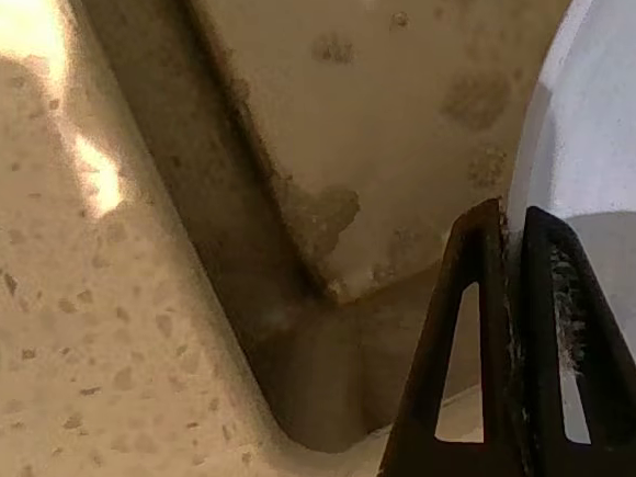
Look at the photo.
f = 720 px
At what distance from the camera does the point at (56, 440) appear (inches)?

5.8 inches

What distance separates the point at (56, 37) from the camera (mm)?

151 millimeters

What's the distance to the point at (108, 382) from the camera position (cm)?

14.8 centimeters

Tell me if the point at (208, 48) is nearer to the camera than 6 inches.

no

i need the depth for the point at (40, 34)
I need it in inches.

5.9 inches

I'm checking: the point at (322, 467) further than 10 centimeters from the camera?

yes

